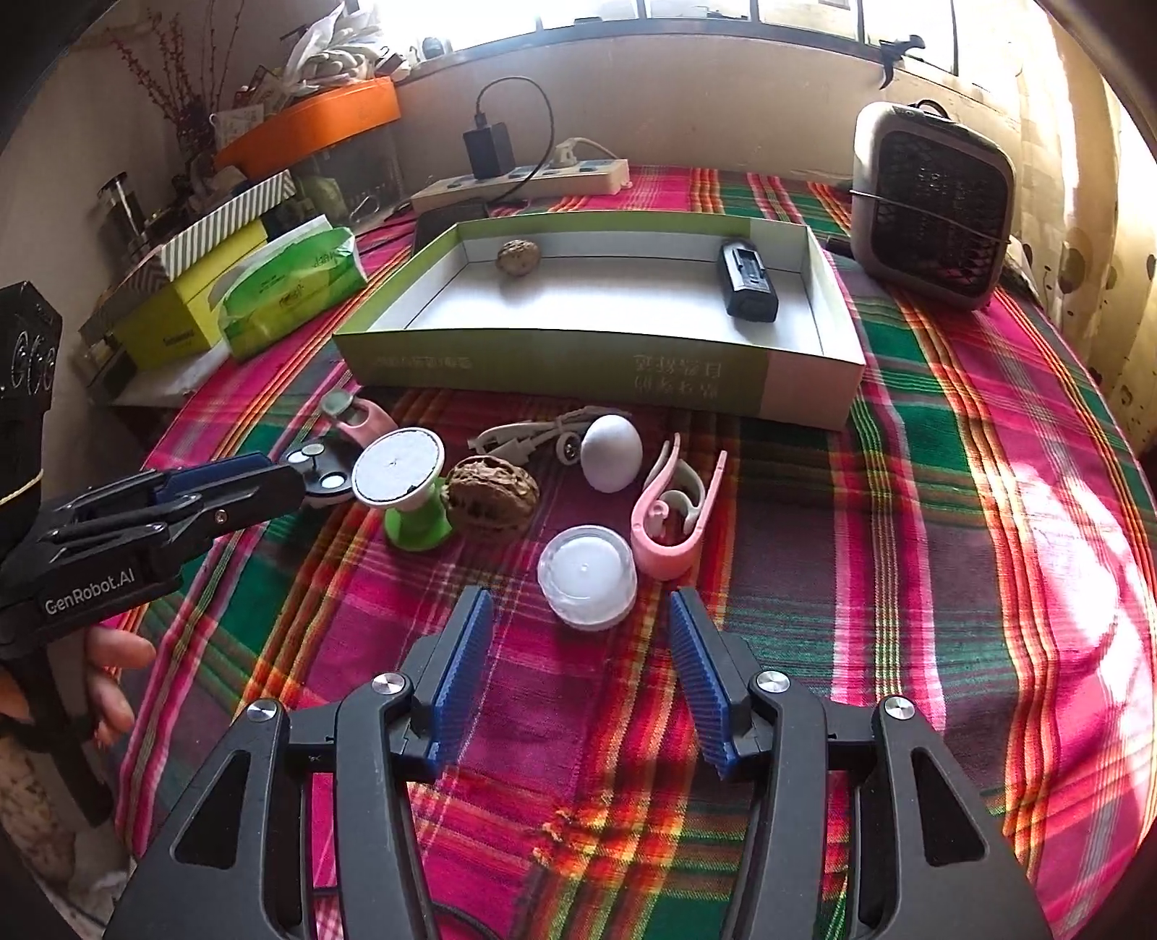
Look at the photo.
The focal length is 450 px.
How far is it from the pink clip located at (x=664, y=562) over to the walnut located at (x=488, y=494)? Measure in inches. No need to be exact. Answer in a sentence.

From the pink clip located at (x=664, y=562) to the walnut located at (x=488, y=494) it is 2 inches.

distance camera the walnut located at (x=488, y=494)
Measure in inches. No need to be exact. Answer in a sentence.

The z-distance from the camera to the walnut located at (x=488, y=494) is 5 inches.

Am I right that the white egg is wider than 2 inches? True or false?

False

